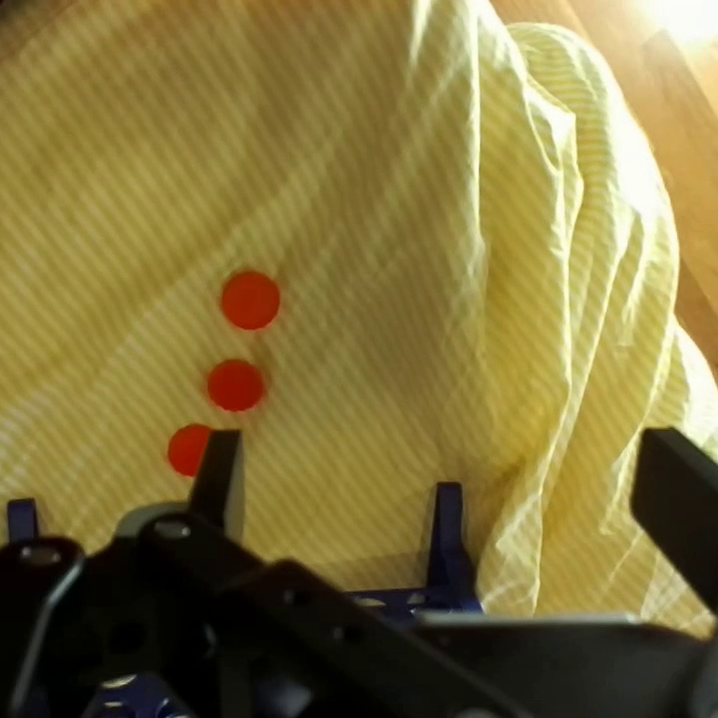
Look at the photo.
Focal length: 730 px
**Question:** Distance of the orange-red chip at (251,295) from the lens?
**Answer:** 15.8 inches

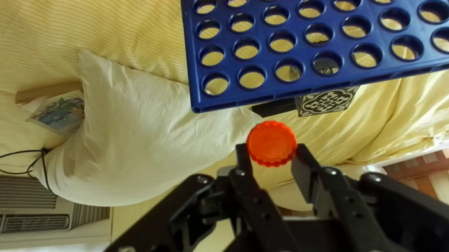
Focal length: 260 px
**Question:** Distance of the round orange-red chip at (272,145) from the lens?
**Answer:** 6.2 inches

